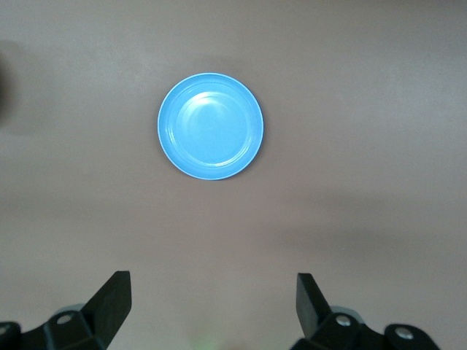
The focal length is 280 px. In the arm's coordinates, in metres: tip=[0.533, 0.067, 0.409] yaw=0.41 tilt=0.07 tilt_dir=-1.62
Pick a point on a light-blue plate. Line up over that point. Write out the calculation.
Light-blue plate: pixel (209, 122)
Where the gripper would land: (234, 170)
Error right in the picture: about -0.047 m
Error up in the picture: about 0.093 m
Picture right, in the arm's axes = (cos(yaw), sin(yaw)) = (cos(0.41), sin(0.41)) = (0.917, 0.399)
Picture up, in the arm's axes = (-sin(yaw), cos(yaw)) = (-0.399, 0.917)
Move = error right * picture right + error up * picture up = -0.047 * (0.917, 0.399) + 0.093 * (-0.399, 0.917) = (-0.080, 0.067) m
New position = tip + move = (0.533, 0.067) + (-0.080, 0.067) = (0.453, 0.134) m
Distance to move = sqrt((-0.080)^2 + 0.067^2) = 0.104 m
Lined up to begin with (within 0.02 m)? 0.104 >= 0.02, so no
